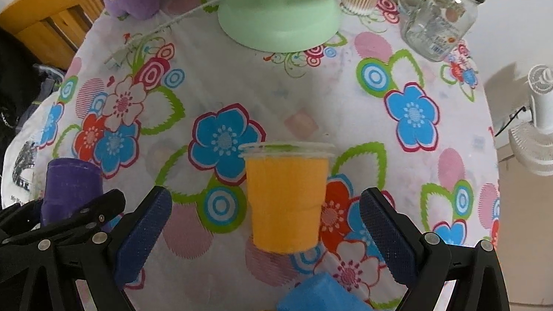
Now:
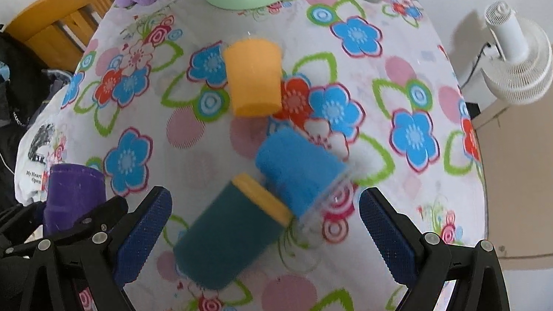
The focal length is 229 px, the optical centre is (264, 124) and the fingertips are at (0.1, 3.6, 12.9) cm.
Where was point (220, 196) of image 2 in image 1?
out of view
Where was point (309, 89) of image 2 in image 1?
[350, 199]
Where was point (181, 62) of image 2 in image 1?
[181, 129]
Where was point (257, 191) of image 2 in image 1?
out of view
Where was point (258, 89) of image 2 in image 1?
[288, 232]
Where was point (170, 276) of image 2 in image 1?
out of view
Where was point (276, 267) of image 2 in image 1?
out of view
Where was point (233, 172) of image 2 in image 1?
[248, 300]
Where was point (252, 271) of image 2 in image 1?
out of view
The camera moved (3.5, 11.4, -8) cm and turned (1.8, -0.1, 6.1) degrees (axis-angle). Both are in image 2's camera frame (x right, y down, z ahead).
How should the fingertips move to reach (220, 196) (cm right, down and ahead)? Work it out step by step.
In image 1: out of view, so can't triangulate
Depth by eye ≈ 19.3 cm
Right of the camera ≈ -3.9 cm
Down from the camera ≈ 6.4 cm
Offset = (right, down, depth) - fingertips = (-3.9, 6.4, 19.3) - (0.1, 3.6, 12.9) = (-4.0, 2.8, 6.4) cm
Between the fingers? no
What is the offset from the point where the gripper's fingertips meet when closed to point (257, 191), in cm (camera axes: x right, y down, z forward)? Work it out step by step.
In image 1: out of view, so can't triangulate
Depth by eye ≈ 18.1 cm
Right of the camera ≈ -0.5 cm
Down from the camera ≈ 5.5 cm
Offset = (right, down, depth) - fingertips = (-0.5, 5.5, 18.1) - (0.1, 3.6, 12.9) = (-0.6, 1.9, 5.2) cm
Between the fingers? no
